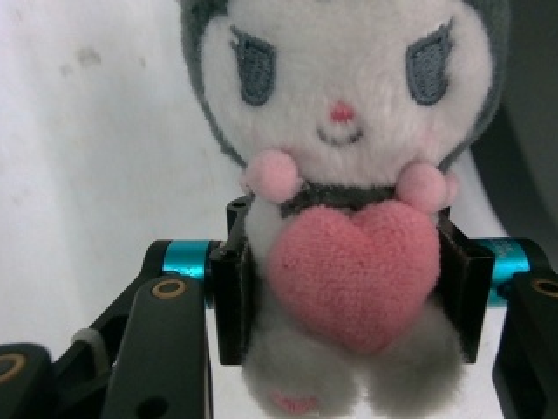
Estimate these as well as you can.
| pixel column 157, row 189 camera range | 15 centimetres |
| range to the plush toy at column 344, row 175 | 7 centimetres |
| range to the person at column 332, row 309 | not in this picture |
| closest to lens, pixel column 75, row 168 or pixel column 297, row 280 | pixel column 297, row 280 |
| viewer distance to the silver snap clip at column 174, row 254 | not found |
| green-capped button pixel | green-capped button not found |
